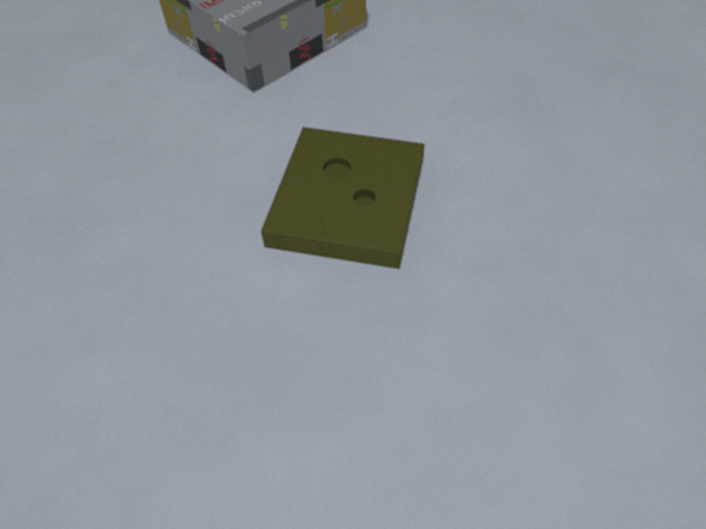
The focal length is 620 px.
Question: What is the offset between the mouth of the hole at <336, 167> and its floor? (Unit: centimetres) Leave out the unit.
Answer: 0.4

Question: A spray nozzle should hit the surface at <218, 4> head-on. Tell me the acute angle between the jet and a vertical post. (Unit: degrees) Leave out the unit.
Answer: 0

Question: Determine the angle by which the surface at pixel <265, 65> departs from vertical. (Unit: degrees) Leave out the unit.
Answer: 0

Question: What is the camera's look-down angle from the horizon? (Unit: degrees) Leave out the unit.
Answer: 54

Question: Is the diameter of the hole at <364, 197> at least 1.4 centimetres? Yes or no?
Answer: no

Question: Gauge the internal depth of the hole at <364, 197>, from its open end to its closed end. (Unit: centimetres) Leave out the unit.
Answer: 0.5

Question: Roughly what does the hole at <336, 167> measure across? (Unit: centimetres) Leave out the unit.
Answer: 1.2

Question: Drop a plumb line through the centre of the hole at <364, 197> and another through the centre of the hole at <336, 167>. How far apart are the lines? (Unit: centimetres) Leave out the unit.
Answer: 2.1

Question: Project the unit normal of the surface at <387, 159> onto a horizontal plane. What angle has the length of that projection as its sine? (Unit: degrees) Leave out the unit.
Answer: 0

